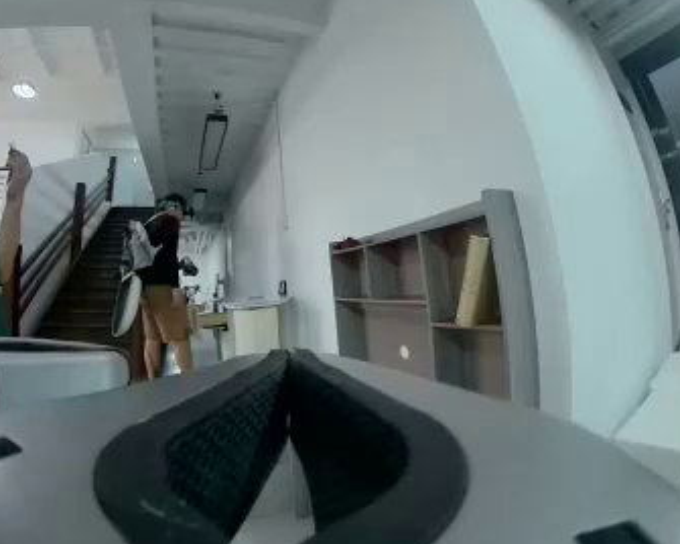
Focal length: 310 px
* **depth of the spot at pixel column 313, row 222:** 192 cm
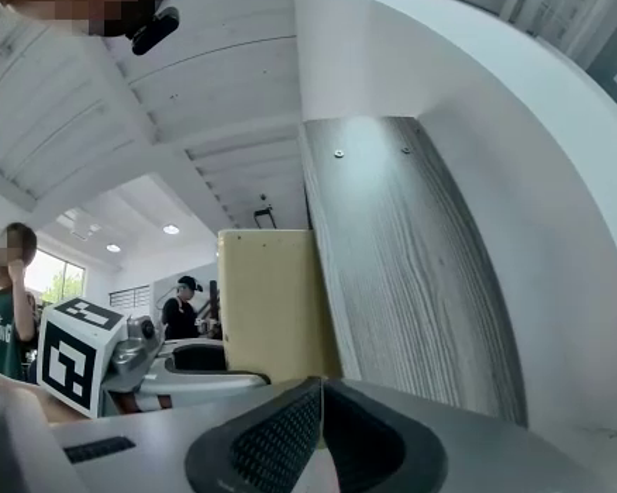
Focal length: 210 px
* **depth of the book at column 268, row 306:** 15 cm
